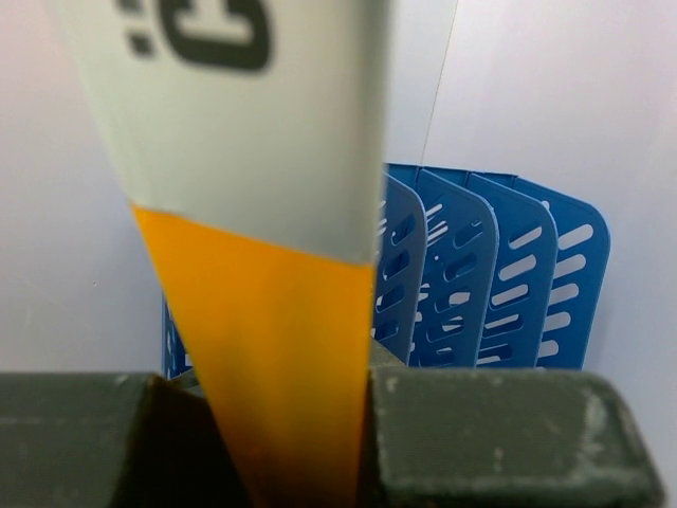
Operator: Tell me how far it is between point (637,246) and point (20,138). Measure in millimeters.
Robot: 514 mm.
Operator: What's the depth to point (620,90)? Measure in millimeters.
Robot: 377 mm.
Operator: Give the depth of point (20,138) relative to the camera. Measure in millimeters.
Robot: 278 mm.
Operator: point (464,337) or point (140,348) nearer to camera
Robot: Point (464,337).
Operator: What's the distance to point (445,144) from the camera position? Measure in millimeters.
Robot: 515 mm.
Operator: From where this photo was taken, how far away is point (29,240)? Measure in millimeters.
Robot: 303 mm.
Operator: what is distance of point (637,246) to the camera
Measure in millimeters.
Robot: 385 mm.
